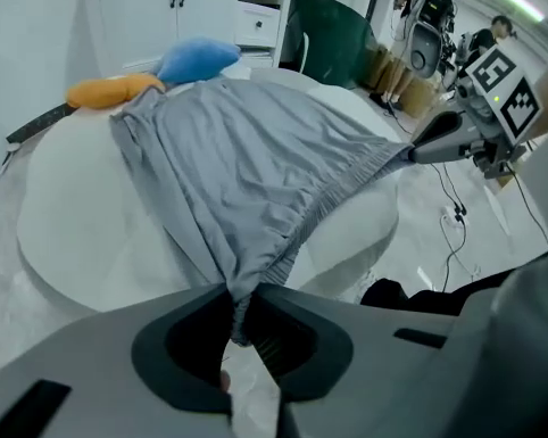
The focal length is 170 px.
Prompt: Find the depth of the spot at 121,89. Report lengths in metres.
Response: 0.237

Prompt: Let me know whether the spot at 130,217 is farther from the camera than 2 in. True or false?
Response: True.

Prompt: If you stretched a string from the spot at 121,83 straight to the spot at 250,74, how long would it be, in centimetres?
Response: 46.9

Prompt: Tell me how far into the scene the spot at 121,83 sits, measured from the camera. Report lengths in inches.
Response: 9.2

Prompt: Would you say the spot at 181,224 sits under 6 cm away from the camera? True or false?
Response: False.

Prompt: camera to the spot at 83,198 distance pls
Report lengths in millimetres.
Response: 123

